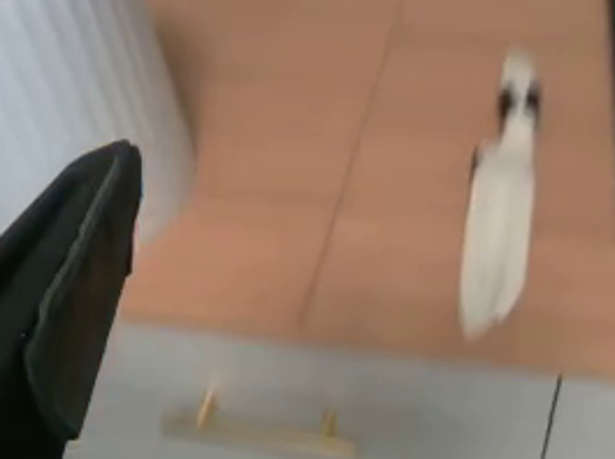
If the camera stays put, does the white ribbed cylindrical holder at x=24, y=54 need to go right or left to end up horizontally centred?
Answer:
Right.
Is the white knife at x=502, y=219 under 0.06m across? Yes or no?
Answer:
Yes.
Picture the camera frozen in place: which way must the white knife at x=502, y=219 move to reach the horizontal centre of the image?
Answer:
Left.
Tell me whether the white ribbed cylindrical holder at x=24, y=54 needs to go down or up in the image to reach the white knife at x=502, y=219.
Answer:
Down.
